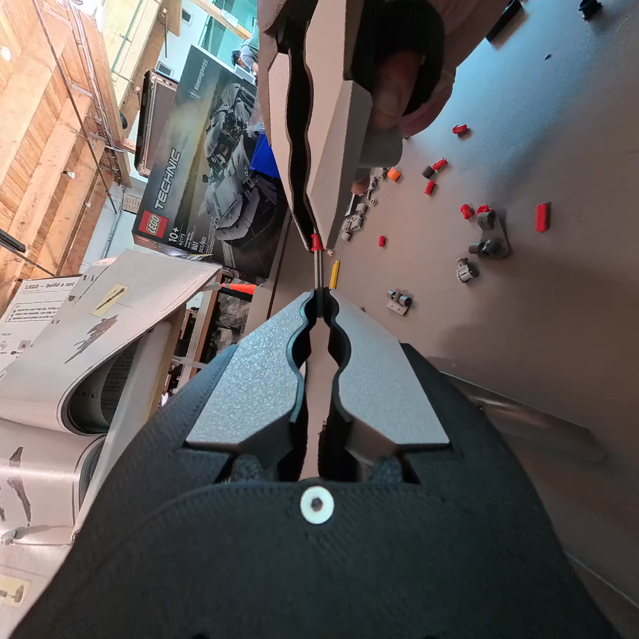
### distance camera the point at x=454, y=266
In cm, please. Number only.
18.6

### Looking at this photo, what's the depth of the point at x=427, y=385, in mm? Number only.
78

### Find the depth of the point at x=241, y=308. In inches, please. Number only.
173.8

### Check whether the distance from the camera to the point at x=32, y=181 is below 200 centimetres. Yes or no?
No.

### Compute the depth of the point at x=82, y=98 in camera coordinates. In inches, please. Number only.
183.3

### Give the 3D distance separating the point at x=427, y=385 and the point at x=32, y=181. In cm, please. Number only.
671.7

